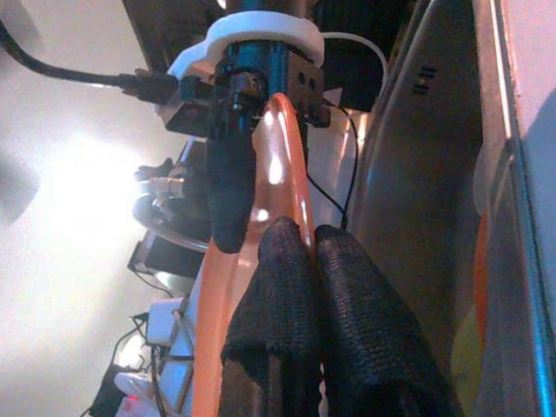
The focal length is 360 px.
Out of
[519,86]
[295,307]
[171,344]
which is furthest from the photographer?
[171,344]

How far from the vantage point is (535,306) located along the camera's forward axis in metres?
0.112

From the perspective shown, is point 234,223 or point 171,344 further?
point 171,344

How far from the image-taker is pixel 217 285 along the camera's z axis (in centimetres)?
22.9

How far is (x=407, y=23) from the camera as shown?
1.569ft

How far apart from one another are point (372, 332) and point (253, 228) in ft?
0.427

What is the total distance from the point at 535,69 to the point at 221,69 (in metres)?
0.142

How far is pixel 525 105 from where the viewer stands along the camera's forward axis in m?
0.149

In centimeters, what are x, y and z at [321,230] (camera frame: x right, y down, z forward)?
(1.0, 0.5, 8.8)

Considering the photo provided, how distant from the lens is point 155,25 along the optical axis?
54.3cm

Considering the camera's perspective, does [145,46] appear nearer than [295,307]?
No

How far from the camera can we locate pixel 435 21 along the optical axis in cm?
38.7

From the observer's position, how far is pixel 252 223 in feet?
0.607

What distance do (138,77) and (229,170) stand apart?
0.079m

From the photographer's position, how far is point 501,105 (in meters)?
0.157

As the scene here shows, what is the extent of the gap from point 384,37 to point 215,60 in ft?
1.321

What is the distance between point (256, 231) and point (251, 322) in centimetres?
11.8

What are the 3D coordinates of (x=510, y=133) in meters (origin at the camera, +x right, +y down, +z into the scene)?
(0.097, -0.032, 0.148)

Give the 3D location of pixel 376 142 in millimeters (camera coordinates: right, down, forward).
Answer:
(157, -109, 575)

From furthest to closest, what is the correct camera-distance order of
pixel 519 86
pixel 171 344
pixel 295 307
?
pixel 171 344 > pixel 519 86 > pixel 295 307

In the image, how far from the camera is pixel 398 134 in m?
0.541

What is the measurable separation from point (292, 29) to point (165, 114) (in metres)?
0.092

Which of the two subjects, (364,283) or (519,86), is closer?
(364,283)
